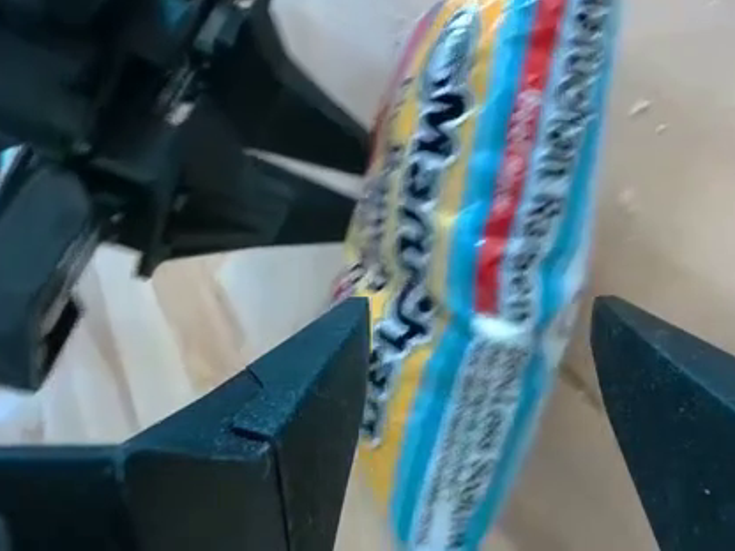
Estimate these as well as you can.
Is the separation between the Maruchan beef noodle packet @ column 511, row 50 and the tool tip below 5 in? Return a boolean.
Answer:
true
